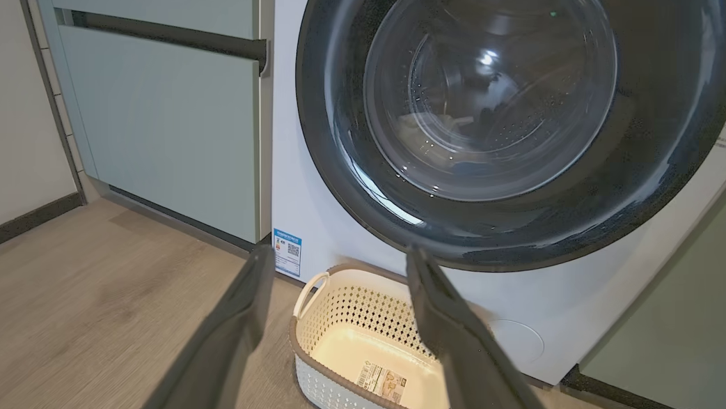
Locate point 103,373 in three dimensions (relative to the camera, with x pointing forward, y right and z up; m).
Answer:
(0.534, -0.437, -0.286)

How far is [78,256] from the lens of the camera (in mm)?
741

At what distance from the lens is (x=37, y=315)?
1.974ft

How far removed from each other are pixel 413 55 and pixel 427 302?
0.436 metres

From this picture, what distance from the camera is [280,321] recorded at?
0.668 m

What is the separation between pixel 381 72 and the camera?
0.473m

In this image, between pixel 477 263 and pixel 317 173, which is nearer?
pixel 477 263

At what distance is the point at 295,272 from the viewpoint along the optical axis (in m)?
0.720

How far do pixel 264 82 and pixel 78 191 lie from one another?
0.728 meters

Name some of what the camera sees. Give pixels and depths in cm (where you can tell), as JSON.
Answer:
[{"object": "glass", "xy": [523, 45]}, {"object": "clothes", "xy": [429, 125], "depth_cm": 49.0}]

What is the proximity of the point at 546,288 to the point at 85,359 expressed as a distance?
76.4 centimetres

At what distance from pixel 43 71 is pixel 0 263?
1.456ft

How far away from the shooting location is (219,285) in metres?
0.731

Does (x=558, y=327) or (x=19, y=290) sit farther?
(x=19, y=290)

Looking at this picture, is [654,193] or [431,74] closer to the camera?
[654,193]

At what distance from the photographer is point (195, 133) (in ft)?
2.049

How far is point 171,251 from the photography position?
2.613 ft

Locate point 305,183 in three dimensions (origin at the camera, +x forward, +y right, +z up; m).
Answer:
(0.587, -0.099, 0.035)
